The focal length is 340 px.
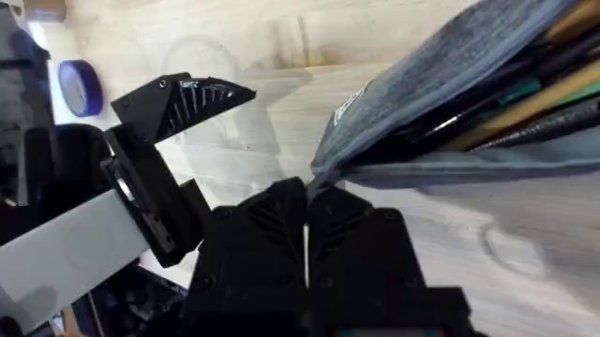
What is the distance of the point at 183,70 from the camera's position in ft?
1.426

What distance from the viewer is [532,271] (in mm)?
263

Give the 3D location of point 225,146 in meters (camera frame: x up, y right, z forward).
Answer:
(0.021, -0.098, 0.431)

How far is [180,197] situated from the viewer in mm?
297

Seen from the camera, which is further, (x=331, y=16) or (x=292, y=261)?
(x=331, y=16)

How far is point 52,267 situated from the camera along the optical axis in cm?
22.9

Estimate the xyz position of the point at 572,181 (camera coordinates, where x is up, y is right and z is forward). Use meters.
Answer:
(-0.012, 0.181, 0.231)

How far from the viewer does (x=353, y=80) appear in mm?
303

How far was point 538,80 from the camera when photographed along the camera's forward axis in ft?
0.712

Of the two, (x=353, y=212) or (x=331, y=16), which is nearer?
(x=353, y=212)

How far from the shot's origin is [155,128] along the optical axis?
10.23 inches

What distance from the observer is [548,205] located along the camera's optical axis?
0.244 meters

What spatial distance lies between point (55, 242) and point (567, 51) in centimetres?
35.3

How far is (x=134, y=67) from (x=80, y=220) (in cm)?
31.8

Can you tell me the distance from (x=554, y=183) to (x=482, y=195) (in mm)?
47

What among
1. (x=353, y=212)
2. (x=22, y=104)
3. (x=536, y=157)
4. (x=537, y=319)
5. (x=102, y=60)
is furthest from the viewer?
(x=22, y=104)

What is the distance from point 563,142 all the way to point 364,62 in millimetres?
155

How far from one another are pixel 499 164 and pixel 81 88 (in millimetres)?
606

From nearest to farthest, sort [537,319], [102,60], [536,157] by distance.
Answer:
[536,157] < [537,319] < [102,60]

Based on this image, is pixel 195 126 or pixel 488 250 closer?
pixel 488 250

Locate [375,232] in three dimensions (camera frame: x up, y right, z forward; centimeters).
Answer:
(-2.7, 2.7, 13.2)

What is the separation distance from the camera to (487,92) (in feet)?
0.729

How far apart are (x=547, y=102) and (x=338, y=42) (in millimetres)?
164
